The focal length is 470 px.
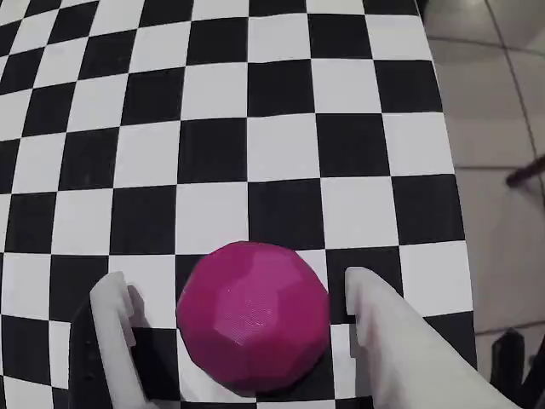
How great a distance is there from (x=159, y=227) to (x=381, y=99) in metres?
0.077

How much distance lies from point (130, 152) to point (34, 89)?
0.173ft

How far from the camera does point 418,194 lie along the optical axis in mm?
133

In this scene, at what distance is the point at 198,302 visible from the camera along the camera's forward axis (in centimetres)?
9.3

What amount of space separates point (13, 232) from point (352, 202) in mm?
107

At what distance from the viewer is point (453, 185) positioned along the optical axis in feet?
0.440

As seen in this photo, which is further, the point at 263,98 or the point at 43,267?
the point at 263,98

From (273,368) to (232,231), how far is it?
0.046 metres

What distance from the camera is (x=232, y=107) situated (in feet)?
0.452

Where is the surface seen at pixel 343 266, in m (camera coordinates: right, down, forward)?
(0.010, 0.017, 0.124)

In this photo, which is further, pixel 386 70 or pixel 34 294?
pixel 386 70

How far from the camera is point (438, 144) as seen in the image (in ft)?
0.454

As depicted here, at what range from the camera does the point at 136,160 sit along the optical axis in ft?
0.428

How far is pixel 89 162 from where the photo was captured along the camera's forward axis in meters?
0.129

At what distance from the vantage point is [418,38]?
0.152 metres

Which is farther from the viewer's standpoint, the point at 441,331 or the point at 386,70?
the point at 386,70

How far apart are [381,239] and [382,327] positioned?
3.9cm

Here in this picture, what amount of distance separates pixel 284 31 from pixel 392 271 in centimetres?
8.6

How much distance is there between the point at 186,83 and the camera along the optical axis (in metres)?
0.140

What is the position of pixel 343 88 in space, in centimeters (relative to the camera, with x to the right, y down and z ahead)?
(1.2, -3.5, 14.3)

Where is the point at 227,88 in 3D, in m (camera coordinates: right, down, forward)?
(-0.024, -0.035, 0.140)
